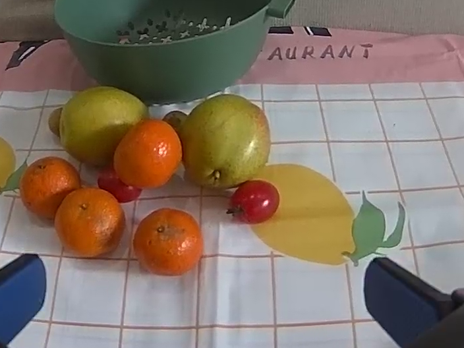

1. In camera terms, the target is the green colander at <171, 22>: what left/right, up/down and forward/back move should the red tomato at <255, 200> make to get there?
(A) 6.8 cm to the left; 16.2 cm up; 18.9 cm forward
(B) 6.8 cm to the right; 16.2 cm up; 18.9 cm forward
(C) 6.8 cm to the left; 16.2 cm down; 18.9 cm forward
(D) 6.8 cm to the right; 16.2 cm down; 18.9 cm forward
(A)
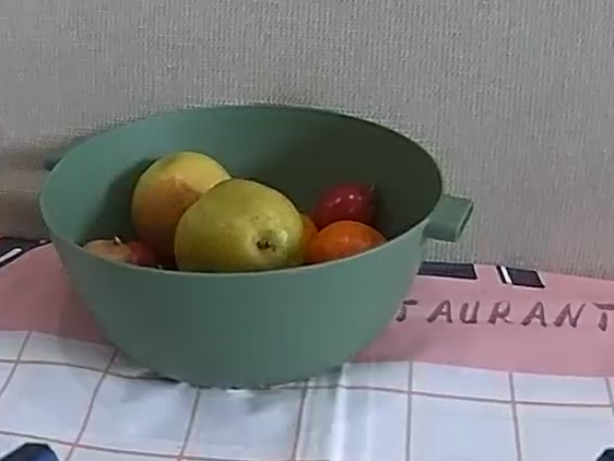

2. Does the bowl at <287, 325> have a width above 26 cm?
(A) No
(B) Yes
(A)
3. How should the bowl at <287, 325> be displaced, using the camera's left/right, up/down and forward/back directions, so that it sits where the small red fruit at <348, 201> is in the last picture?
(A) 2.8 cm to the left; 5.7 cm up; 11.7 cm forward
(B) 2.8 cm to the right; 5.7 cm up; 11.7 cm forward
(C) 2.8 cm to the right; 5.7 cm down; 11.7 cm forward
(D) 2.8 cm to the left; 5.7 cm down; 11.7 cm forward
(B)
